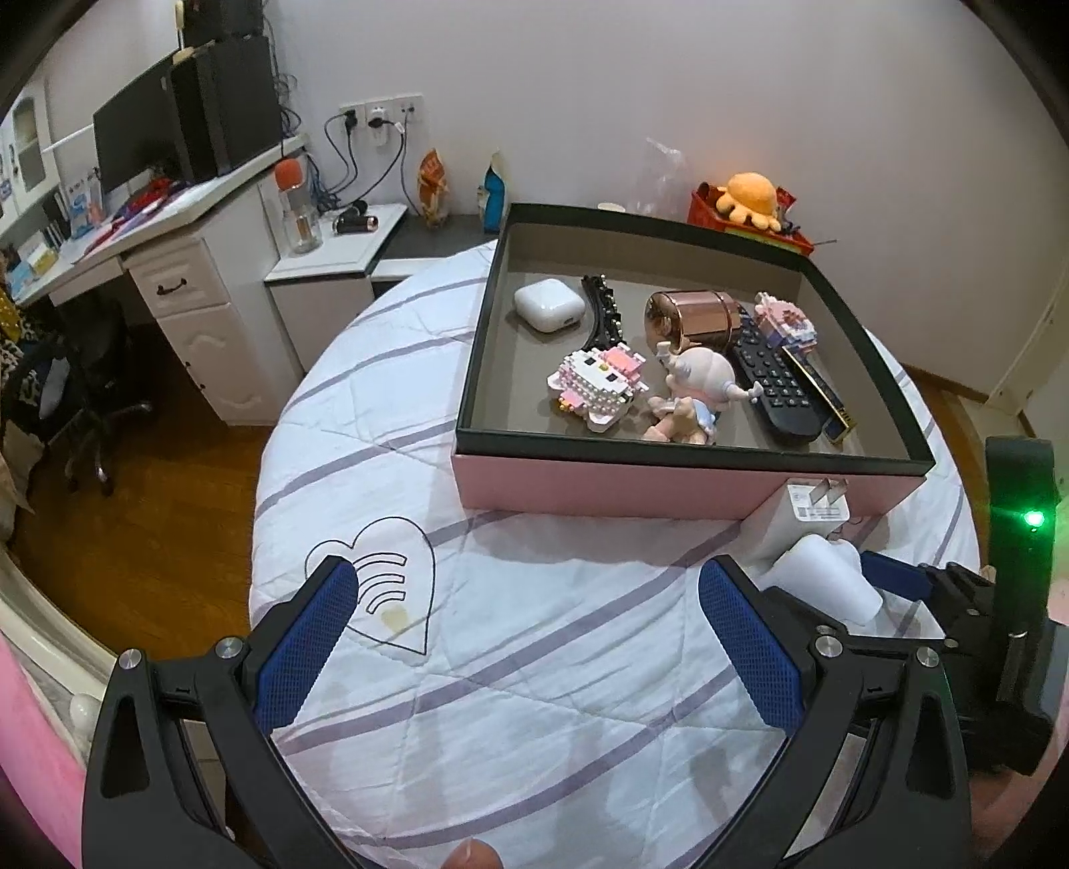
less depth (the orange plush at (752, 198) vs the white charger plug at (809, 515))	the white charger plug
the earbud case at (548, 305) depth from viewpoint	26.2 cm
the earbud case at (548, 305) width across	4.6 cm
